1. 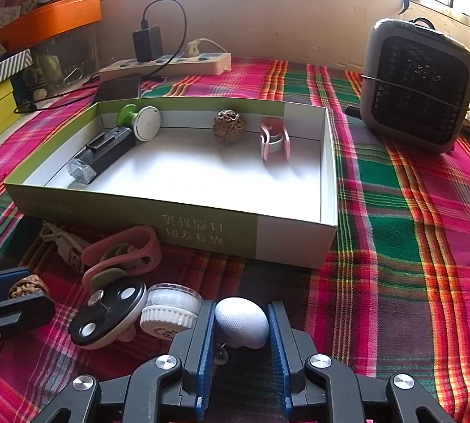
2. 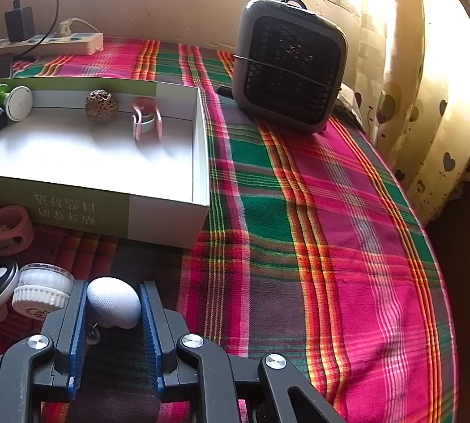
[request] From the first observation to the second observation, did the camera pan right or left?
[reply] Right
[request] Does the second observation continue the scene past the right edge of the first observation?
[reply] Yes
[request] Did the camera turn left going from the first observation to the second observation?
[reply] No
